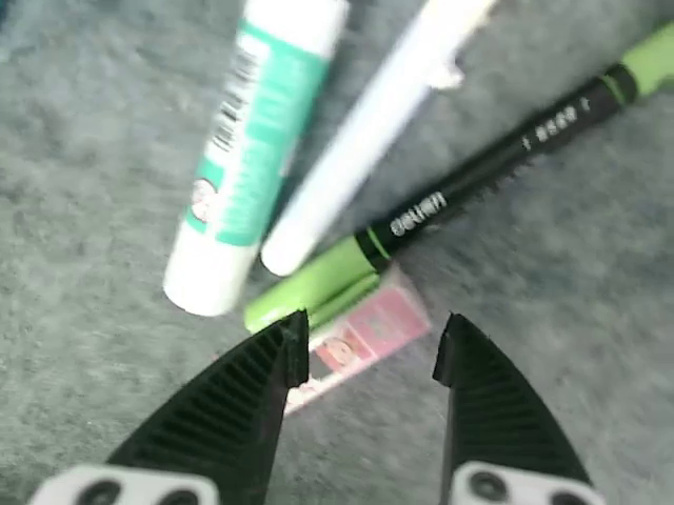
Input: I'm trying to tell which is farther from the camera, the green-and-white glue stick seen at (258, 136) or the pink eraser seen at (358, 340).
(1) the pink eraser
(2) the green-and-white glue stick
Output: 1
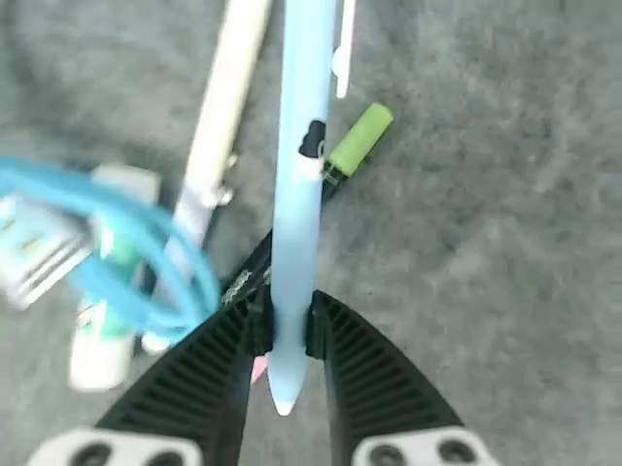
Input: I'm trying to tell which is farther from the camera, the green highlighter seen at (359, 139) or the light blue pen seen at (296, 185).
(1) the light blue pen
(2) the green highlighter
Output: 2
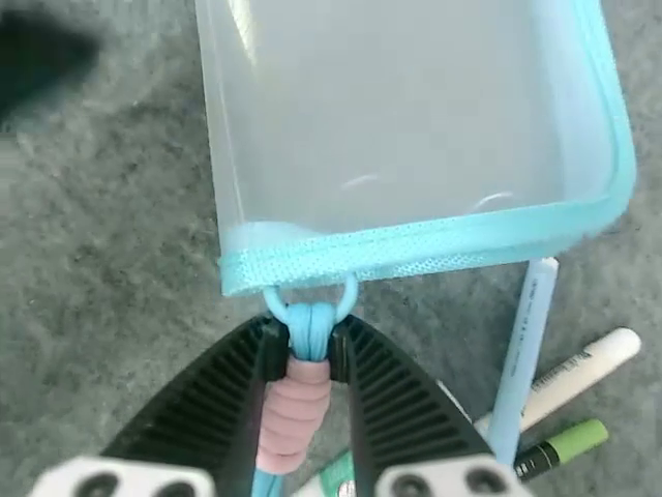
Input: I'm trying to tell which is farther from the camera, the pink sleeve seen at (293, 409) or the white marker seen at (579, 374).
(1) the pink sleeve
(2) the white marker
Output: 2
